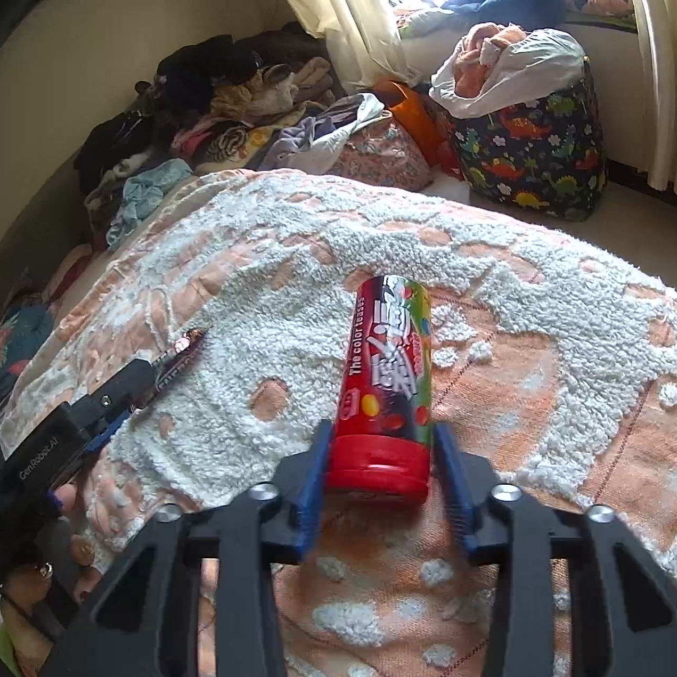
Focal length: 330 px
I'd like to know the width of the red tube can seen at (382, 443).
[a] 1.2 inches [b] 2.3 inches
[a]
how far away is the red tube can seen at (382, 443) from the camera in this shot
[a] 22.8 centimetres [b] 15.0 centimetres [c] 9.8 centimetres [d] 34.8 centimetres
[c]
